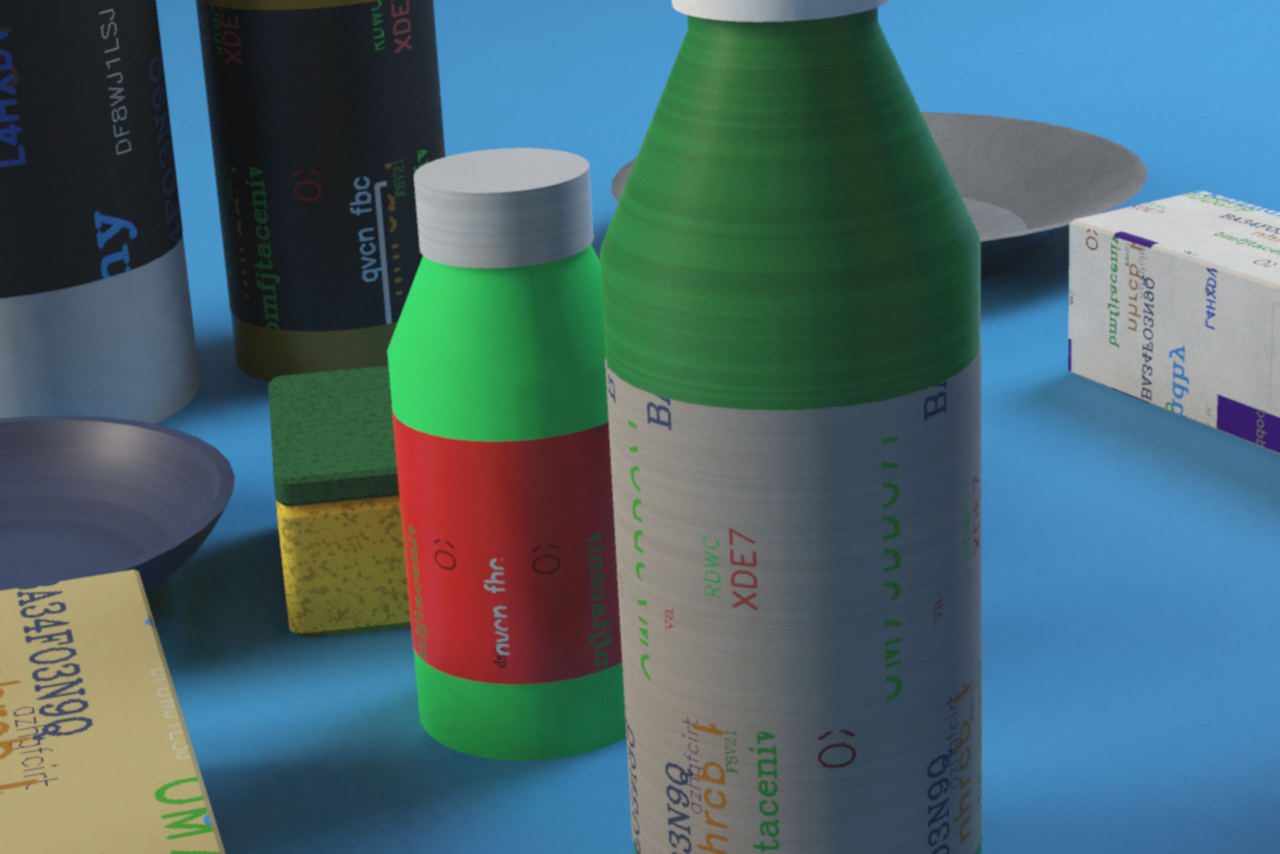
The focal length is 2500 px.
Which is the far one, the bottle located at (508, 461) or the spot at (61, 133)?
The spot at (61, 133) is further away.
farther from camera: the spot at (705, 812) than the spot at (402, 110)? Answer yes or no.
no
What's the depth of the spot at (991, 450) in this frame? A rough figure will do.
The camera is 23 inches from the spot at (991, 450).
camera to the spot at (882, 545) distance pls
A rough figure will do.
That's 13 inches.
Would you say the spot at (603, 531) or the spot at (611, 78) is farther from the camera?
I think the spot at (611, 78).
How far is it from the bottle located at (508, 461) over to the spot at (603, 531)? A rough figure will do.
It's about 1 inch.
